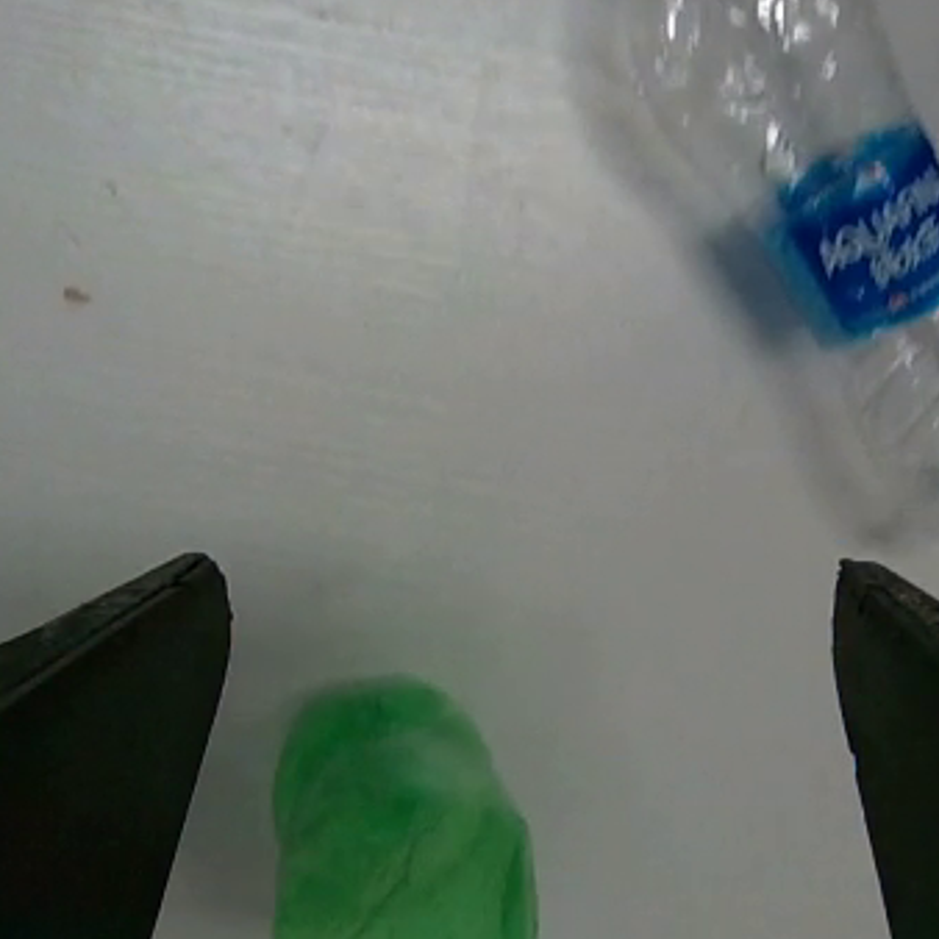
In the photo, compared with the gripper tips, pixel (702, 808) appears lower.
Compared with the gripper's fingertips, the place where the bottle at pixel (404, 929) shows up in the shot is lower.
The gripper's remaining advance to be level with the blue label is 15.1 cm.
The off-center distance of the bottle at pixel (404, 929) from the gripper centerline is 2.6 cm to the left.
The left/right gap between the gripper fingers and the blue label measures 8.9 cm to the right.
